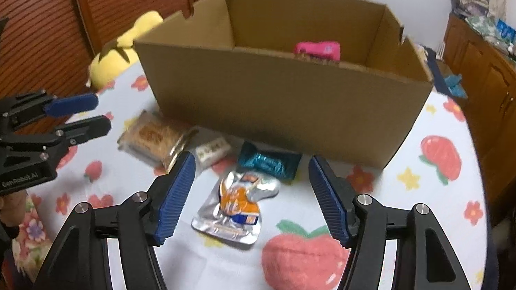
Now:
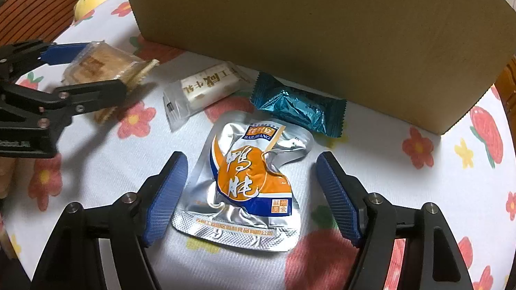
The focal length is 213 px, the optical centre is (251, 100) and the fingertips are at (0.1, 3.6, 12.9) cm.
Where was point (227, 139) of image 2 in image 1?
[230, 181]
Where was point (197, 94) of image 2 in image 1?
[206, 157]
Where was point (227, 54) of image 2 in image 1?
[221, 127]
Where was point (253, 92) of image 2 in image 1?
[240, 154]
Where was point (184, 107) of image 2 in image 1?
[199, 165]
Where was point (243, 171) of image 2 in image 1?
[233, 199]
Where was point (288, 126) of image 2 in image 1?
[264, 175]
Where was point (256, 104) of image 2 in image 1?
[241, 162]
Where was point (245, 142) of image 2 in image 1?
[238, 183]
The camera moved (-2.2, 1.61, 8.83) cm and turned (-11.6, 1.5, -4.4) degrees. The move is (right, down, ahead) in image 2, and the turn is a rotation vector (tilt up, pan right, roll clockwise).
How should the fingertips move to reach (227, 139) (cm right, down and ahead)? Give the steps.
Match in image 1: (230, 181)
Lens distortion: too large to triangulate
Depth ≈ 12.3 cm
Right of the camera = (x - centre x) * depth / focal length = (227 - 251) * 12.3 / 213 = -1.4 cm
Down from the camera = (y - centre y) * depth / focal length = (139 - 100) * 12.3 / 213 = 2.3 cm
Offset = (right, down, depth) - fingertips = (-1.4, 2.3, 12.3) - (0.1, 3.6, 12.9) = (-1.5, -1.3, -0.6) cm
Between the fingers? maybe
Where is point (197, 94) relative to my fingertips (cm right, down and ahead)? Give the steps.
Match in image 1: (206, 157)
Lens distortion: too large to triangulate
Depth ≈ 13.6 cm
Right of the camera = (x - centre x) * depth / focal length = (197 - 251) * 13.6 / 213 = -3.4 cm
Down from the camera = (y - centre y) * depth / focal length = (94 - 100) * 13.6 / 213 = -0.4 cm
Offset = (right, down, depth) - fingertips = (-3.4, -0.4, 13.6) - (0.1, 3.6, 12.9) = (-3.5, -4.0, 0.7) cm
Between the fingers? no
